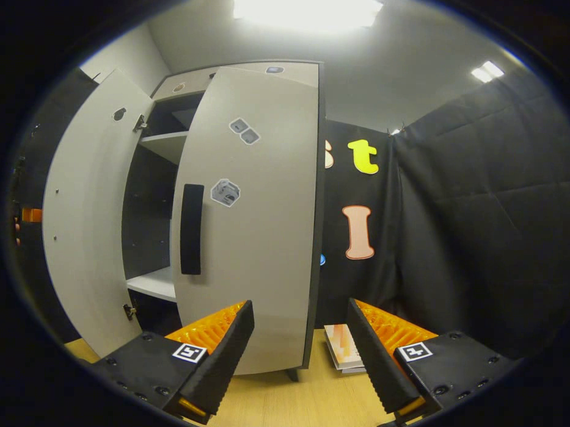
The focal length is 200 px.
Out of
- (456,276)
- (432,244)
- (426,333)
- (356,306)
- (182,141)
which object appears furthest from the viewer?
(432,244)

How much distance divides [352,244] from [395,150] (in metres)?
0.787

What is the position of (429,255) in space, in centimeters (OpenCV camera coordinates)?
(70.7, 22.8, 73.8)

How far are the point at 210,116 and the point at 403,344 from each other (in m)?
0.491

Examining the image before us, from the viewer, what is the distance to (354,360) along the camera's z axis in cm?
38.8

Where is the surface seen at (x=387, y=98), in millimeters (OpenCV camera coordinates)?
(758, -1023, 1090)

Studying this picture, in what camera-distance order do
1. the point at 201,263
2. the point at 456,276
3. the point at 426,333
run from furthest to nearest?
the point at 456,276 → the point at 201,263 → the point at 426,333

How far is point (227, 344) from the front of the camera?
84 mm

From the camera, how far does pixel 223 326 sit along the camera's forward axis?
10.5cm

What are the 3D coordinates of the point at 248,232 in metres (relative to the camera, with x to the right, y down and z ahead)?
(-0.068, 0.040, 0.350)

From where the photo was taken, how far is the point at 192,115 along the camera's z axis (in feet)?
1.885

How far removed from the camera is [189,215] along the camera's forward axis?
0.316 metres

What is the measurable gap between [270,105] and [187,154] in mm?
218

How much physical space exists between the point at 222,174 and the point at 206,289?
253 millimetres

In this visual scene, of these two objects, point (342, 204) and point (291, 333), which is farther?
point (342, 204)

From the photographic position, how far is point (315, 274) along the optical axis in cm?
36.4

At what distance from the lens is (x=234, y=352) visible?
8.9 cm

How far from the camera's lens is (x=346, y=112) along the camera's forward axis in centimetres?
115.4

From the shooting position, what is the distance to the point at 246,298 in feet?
1.119

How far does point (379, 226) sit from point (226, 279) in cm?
92.7

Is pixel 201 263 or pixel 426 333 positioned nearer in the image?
pixel 426 333

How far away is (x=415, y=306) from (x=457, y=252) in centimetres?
39.7

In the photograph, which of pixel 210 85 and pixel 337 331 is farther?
pixel 337 331
